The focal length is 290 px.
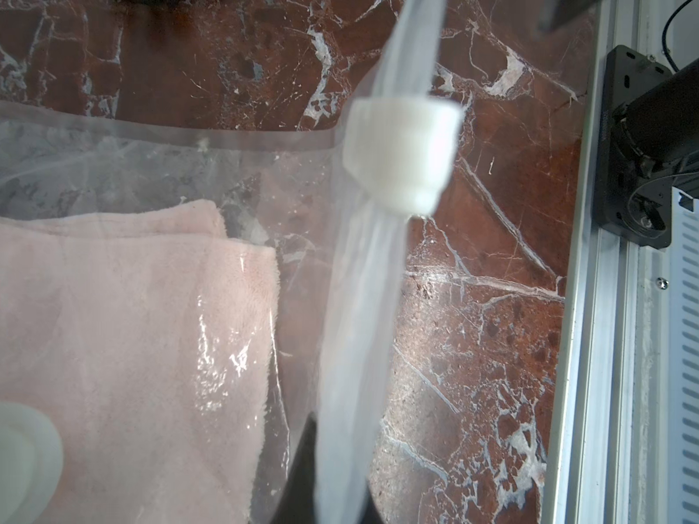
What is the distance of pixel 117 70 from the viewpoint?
0.679ft

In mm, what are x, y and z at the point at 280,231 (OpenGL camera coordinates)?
(-51, 21, -210)

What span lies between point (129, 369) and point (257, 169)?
0.477 feet

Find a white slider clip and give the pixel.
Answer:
(400, 153)

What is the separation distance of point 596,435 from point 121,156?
1.301ft

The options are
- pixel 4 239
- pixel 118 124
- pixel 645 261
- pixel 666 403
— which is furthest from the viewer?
pixel 645 261

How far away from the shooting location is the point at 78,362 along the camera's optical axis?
0.141 metres

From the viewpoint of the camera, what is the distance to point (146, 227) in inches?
6.82

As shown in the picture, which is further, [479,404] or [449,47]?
[449,47]

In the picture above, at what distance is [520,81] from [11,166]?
423 mm

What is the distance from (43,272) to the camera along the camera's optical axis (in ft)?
0.474

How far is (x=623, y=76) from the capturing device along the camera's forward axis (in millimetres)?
318

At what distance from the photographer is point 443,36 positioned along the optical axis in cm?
29.0

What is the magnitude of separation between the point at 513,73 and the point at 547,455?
12.44 inches

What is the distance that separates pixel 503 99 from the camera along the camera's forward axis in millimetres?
291

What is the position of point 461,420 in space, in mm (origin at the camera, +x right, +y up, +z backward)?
(77, -104, -213)

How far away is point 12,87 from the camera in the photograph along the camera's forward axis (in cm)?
18.6

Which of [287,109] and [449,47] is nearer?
[287,109]
